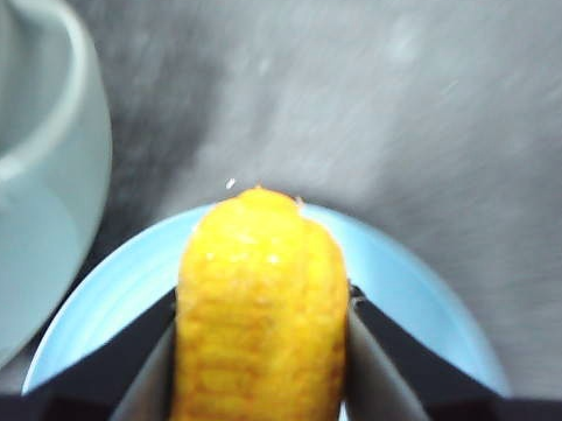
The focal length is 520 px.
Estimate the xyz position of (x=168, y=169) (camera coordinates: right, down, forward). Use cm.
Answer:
(-5.9, -2.2, 27.5)

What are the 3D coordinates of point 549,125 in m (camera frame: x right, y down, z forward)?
(0.132, -0.042, 0.264)

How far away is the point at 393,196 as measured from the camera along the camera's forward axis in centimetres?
26.0

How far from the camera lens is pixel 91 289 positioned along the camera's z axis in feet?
0.77

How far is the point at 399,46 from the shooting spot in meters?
0.28

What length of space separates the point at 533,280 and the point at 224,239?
187mm

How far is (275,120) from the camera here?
27.9 centimetres

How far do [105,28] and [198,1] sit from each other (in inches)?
2.27

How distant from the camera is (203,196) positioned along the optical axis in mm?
269

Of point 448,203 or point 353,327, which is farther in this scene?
point 448,203

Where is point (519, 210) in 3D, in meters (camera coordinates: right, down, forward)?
(0.112, 0.000, 0.253)

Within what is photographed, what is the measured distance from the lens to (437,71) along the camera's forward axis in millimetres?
278

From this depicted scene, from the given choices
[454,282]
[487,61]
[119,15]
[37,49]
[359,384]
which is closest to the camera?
[359,384]

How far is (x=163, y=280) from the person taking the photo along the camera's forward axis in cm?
24.6

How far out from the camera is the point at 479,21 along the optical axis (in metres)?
0.28

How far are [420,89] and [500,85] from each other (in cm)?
4.0

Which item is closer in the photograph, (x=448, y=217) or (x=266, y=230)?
(x=266, y=230)

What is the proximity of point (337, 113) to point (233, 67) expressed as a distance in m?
0.07

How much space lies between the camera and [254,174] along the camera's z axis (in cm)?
27.0

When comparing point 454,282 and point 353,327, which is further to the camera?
point 454,282

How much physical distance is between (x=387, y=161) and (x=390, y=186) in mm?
13

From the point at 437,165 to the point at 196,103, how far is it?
0.431 ft

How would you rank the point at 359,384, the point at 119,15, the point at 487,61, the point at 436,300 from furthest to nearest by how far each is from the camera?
the point at 119,15 → the point at 487,61 → the point at 436,300 → the point at 359,384
